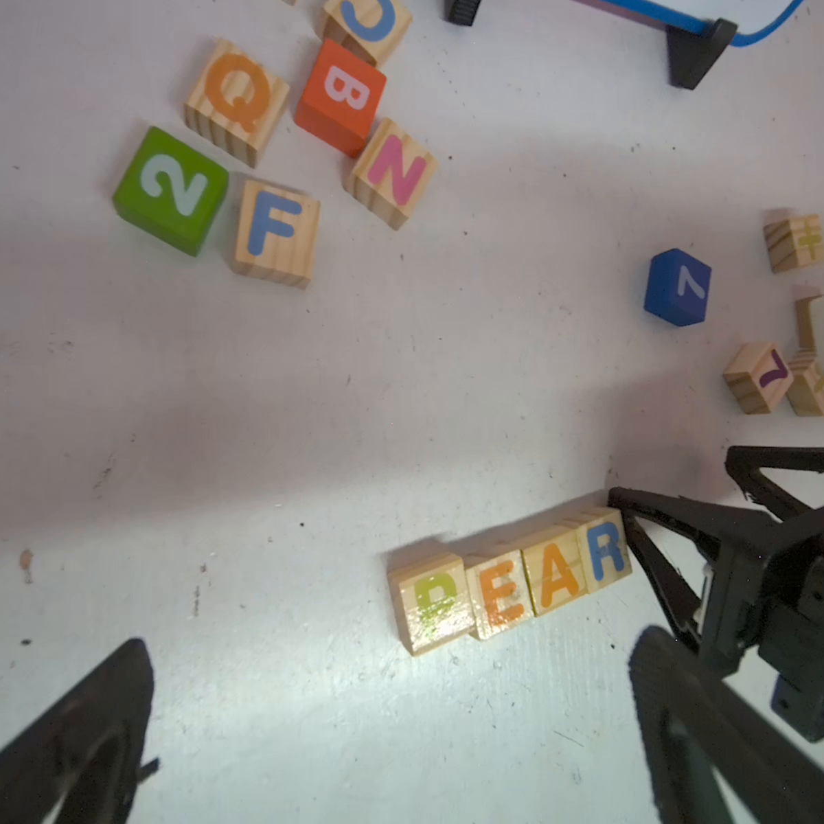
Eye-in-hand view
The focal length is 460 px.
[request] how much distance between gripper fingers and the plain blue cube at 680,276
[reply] around 252mm
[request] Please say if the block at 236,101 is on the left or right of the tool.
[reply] left
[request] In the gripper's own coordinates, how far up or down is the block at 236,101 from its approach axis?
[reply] up 105mm
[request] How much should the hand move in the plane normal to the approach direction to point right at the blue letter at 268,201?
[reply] left 40mm and up 73mm
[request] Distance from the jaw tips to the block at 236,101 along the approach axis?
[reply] around 141mm
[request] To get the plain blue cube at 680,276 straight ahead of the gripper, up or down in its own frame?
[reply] up
